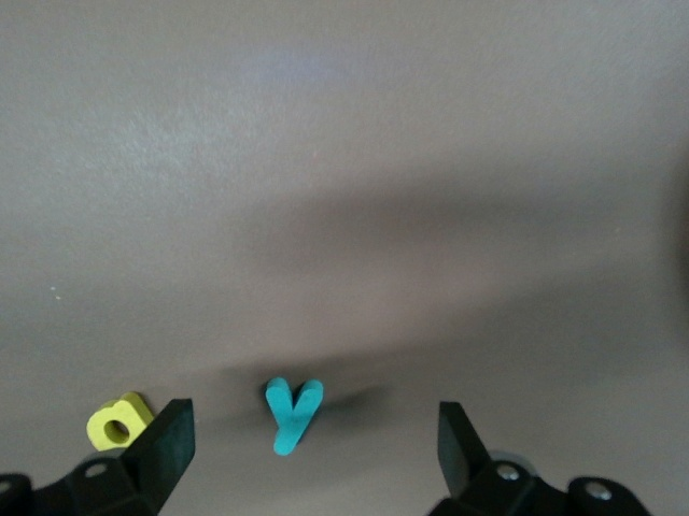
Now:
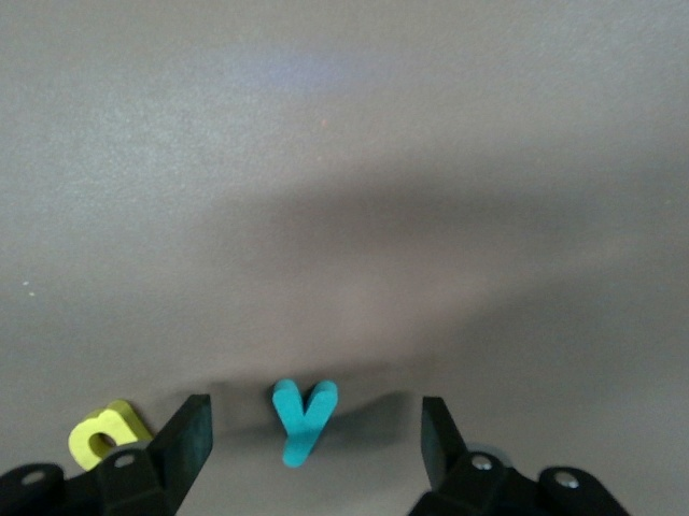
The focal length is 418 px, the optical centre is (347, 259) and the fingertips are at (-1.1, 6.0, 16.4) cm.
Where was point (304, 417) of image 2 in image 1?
[293, 411]
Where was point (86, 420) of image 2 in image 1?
[102, 409]
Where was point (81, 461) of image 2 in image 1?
[97, 445]
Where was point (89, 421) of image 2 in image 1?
[105, 410]
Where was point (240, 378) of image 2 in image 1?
[239, 374]
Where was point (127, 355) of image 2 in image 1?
[139, 353]
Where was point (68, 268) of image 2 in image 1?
[90, 276]
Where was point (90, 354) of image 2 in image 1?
[107, 351]
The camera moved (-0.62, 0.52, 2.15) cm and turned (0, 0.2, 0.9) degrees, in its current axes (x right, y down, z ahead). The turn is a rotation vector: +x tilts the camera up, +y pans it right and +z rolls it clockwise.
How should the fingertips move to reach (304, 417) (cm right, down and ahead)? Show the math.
Same point in image 1: (293, 411)
Lens distortion: small
Without the rotation = (293, 411) rotated by (0, -0.2, -0.9) degrees = (294, 412)
Disparity in x = 294 - 304 = -10 px
Pixels from centre = 294 - 347 = -53 px
Depth = (focal length * move right - pixels from centre * move ahead) / disparity = (418 * (-0.62) - (-53) * 2.15) / (-10) = (-259.16 - (-113.95)) / (-10) = -145.21 / (-10) = 14.5 cm
Right of the camera = (x - centre x) * depth / focal length = (304 - 347) * 14.5 / 418 = -1.5 cm
Down from the camera = (y - centre y) * depth / focal length = (417 - 259) * 14.5 / 418 = 5.5 cm
Offset = (right, down, depth) - fingertips = (-1.5, 5.5, 14.5) - (-1.1, 6.0, 16.4) = (-0.4, -0.5, -1.9) cm
Between the fingers? yes
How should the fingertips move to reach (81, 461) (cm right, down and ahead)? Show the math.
Same point in image 1: (97, 445)
Lens distortion: small
Without the rotation = (97, 445) rotated by (0, -0.2, -0.9) degrees = (98, 449)
Disparity in x = 98 - 81 = 17 px
Pixels from centre = 98 - 347 = -249 px
Depth = (focal length * move right - pixels from centre * move ahead) / disparity = (418 * (-0.62) - (-249) * 2.15) / 17 = (-259.16 - (-535.35)) / 17 = 276.19 / 17 = 16.2 cm
Right of the camera: about -10.4 cm
Down from the camera: about 8.0 cm
Offset = (right, down, depth) - fingertips = (-10.4, 8.0, 16.2) - (-1.1, 6.0, 16.4) = (-9.3, 2.0, -0.2) cm
Between the fingers? no
